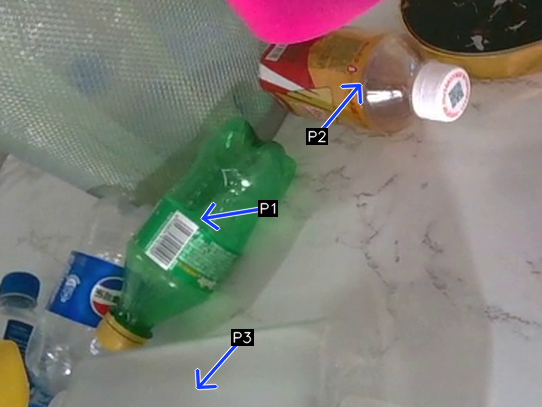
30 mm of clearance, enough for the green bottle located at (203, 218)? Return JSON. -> {"value": false}
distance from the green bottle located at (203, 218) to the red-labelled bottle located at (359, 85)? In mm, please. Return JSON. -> {"value_mm": 118}
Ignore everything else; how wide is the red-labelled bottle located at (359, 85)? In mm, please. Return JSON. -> {"value_mm": 54}
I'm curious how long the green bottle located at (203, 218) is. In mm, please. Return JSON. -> {"value_mm": 142}
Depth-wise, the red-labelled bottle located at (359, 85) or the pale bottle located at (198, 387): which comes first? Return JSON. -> {"value": "pale bottle"}
